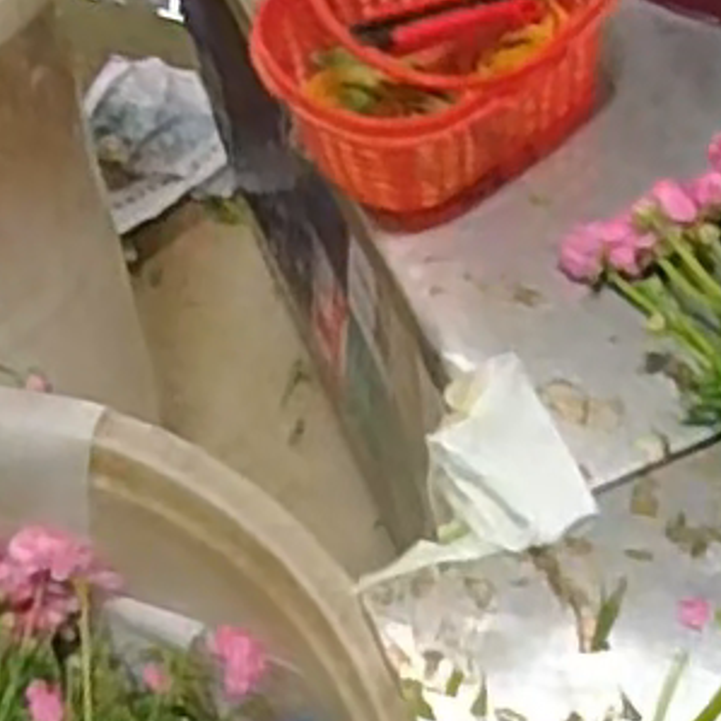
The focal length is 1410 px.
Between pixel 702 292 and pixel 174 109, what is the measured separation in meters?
1.259

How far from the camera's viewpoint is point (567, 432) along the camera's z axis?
71.8 centimetres

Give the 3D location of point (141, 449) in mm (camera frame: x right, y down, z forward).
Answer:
(-148, 61, 967)

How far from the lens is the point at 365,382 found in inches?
49.83

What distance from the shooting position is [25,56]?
1.120 meters

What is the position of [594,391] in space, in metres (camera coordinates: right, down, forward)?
(0.122, 0.016, 0.728)

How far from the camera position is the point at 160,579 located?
3.550 feet

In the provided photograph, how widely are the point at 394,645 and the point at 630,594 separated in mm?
115

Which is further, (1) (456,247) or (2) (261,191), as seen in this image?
(2) (261,191)

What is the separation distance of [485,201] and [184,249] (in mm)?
1010

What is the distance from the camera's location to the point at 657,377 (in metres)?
0.725

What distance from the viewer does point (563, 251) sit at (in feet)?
2.476

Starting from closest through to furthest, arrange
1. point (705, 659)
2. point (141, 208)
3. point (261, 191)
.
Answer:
point (705, 659) → point (261, 191) → point (141, 208)

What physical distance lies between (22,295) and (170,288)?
0.584 metres

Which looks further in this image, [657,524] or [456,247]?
[456,247]

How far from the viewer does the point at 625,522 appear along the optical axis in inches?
26.88

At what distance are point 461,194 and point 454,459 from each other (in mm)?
166

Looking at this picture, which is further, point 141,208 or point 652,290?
point 141,208

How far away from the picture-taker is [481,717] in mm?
636

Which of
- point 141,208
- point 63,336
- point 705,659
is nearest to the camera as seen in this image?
point 705,659

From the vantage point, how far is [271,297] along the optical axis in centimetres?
168.7

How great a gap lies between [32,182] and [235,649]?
1.316 feet

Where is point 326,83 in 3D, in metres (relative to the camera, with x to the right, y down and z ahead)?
(-0.018, -0.153, 0.800)
